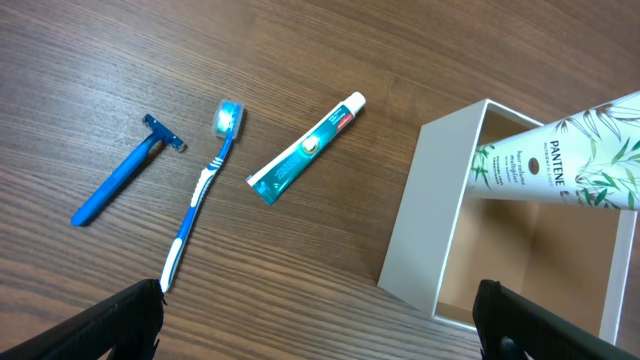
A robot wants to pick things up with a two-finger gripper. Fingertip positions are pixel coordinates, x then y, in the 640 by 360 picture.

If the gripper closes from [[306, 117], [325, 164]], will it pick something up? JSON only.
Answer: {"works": true}

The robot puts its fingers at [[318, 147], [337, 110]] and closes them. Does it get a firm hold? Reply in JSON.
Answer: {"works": false, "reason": "too_narrow"}

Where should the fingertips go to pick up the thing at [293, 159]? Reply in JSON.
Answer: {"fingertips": [[295, 128], [323, 163]]}

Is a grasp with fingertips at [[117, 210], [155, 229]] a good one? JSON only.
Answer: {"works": false, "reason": "misses"}

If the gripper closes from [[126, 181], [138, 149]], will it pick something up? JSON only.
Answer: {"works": false, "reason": "too_narrow"}

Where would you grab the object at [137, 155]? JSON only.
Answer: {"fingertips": [[104, 164], [141, 185]]}

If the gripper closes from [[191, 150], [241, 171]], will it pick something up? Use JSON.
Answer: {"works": true}

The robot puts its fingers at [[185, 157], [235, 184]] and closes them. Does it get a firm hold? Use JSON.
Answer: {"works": true}

